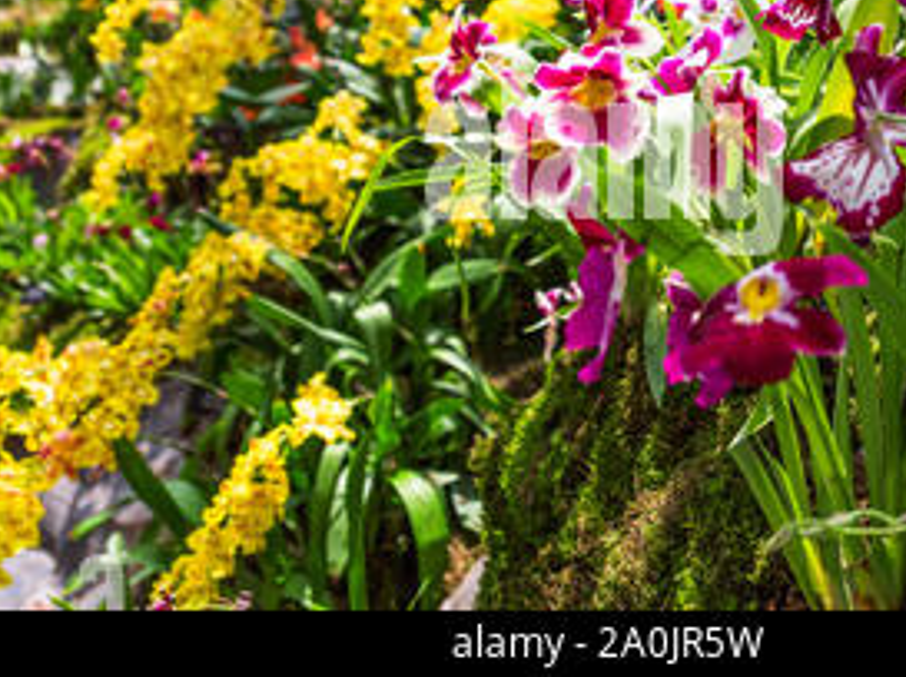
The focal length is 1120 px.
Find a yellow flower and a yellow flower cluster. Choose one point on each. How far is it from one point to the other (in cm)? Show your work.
Yellow flower: at (253, 499), depth ~ 80.6 cm
Yellow flower cluster: at (68, 419), depth ~ 86.8 cm
Offset in the image plane ~ 16.9 cm
Depth offset = 86.8 - 80.6 = 6.2 cm
Total distance = sqrt(offset in the image plane**2 + depth offset**2) = sqrt(16.9**2 + 6.2**2) = 18.0 cm
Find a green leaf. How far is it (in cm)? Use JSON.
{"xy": [426, 532], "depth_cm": 89.9}
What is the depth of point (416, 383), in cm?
110.6
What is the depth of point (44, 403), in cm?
86.9
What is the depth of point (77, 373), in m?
0.878
